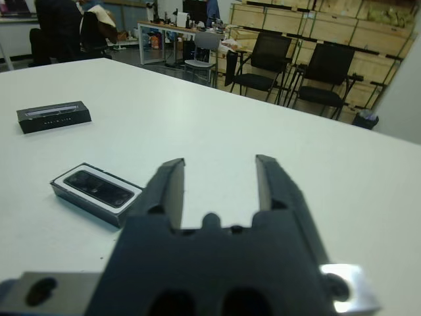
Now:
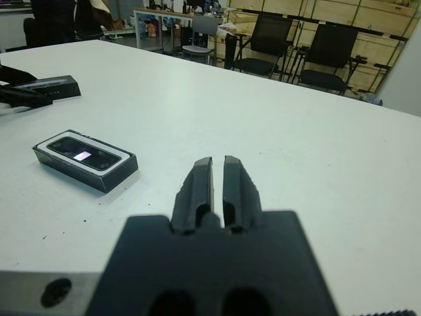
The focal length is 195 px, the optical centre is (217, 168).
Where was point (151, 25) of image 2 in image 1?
[154, 37]
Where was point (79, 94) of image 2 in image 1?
[89, 120]
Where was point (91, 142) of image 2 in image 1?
[105, 176]
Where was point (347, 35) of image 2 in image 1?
[344, 56]
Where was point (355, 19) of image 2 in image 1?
[352, 39]
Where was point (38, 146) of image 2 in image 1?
[55, 181]
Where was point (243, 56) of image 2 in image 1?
[244, 72]
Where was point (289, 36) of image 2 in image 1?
[288, 53]
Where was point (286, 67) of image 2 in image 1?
[285, 83]
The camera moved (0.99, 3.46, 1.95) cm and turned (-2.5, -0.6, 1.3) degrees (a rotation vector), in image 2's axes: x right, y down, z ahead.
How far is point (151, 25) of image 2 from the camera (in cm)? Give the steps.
Match in image 1: (154, 37)
Lens distortion: small
Without the rotation = (154, 37) rotated by (2.5, 0.6, -1.3) degrees = (151, 26)
Disparity in y = 26 − 25 = 1 px, too small to triangulate
Depth by eye ≈ 356.5 cm
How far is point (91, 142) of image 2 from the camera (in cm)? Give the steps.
Match in image 1: (105, 176)
Lens distortion: small
Without the rotation = (105, 176) rotated by (2.5, 0.6, -1.3) degrees = (108, 170)
Disparity in y = 170 − 142 = 28 px
Pixels from centre = 170 − 168 = 2 px
Depth = (focal length × move down − pixels from centre × move ahead) ÷ disparity = (195 × 3.46 − 2 × 1.95) ÷ 28 = (674.7 − 3.9) ÷ 28 = 670.8 ÷ 28 = 24.0 cm
